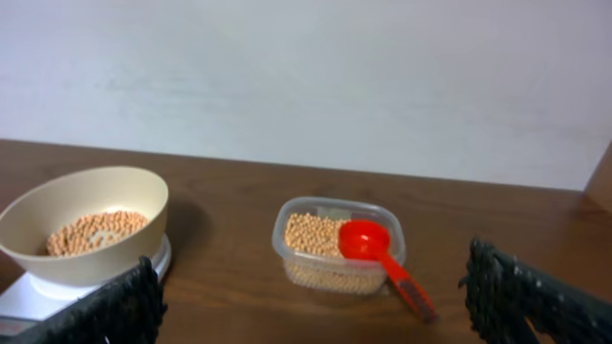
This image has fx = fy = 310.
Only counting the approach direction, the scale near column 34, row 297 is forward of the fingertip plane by 17.4 centimetres.
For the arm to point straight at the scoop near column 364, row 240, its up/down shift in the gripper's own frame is 17.6 centimetres down.
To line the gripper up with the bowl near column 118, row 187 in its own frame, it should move 25.5 centimetres to the left and 12.6 centimetres down.
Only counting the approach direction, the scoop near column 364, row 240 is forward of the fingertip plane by 25.4 centimetres.
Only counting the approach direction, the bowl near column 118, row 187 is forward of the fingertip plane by 30.0 centimetres.
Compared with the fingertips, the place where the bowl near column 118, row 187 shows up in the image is higher.
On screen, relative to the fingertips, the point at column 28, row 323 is lower.
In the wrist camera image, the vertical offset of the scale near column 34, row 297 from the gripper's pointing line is 19.5 centimetres down.
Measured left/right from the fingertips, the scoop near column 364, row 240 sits 7.7 centimetres to the right.
